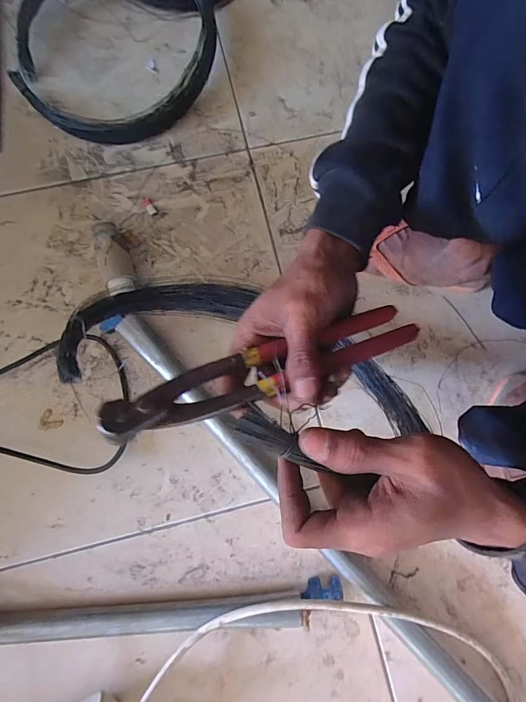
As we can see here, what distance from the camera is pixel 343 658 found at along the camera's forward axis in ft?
1.39

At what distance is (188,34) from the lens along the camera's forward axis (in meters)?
0.57

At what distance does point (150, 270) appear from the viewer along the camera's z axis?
1.712 ft

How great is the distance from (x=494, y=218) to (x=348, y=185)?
0.365 ft

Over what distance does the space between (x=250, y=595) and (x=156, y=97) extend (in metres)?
0.69

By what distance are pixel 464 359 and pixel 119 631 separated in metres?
0.54

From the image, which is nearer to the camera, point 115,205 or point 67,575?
point 67,575

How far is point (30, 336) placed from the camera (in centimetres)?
49.5

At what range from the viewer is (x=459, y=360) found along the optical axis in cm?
50.2

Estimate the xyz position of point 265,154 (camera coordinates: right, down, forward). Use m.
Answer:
(0.006, -0.290, 0.559)

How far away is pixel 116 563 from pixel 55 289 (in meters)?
0.36

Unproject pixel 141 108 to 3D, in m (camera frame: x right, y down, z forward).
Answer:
(-0.173, -0.348, 0.555)

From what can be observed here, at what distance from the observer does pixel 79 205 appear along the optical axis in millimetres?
526

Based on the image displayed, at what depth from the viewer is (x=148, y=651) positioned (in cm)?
42.7

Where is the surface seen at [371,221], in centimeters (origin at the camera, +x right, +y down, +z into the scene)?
(8.1, -9.6, 27.5)

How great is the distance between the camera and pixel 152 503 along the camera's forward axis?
1.506ft

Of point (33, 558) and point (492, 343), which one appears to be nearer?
point (33, 558)

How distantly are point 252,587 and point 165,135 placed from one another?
2.031 feet

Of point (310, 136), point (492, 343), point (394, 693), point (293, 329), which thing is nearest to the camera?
point (293, 329)

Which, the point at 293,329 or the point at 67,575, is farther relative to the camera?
the point at 67,575

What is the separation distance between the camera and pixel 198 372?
239mm

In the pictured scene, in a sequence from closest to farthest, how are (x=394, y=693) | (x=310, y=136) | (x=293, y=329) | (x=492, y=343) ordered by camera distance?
(x=293, y=329), (x=394, y=693), (x=492, y=343), (x=310, y=136)

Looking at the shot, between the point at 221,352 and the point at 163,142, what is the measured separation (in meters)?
0.32
